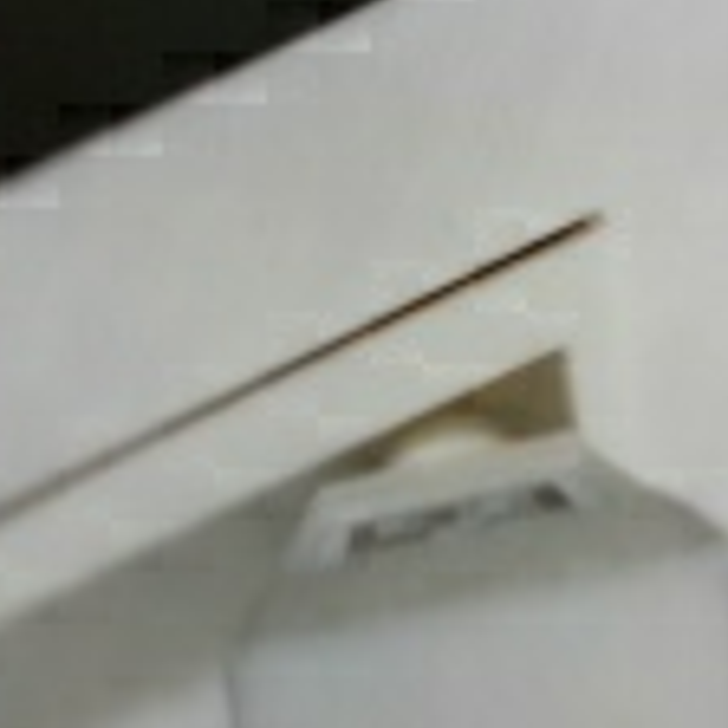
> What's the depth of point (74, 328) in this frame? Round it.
13 cm, roughly.
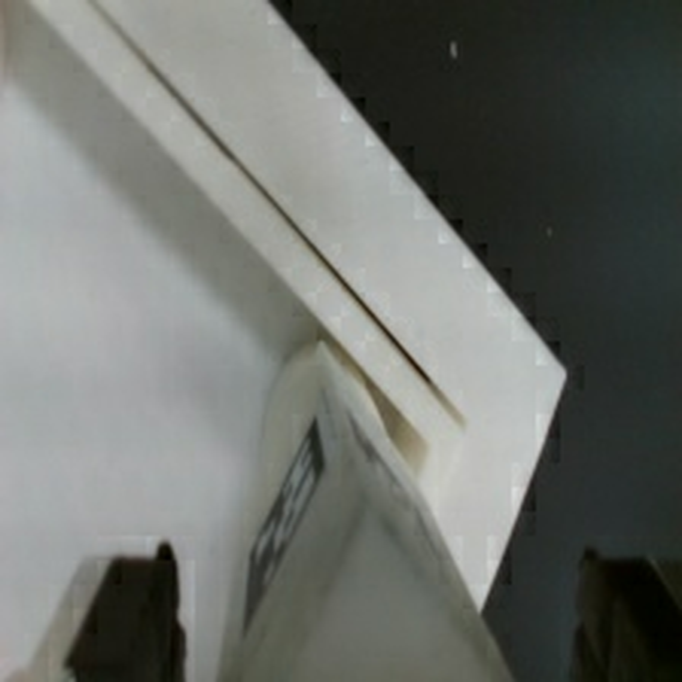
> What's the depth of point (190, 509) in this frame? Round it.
14 cm, roughly.
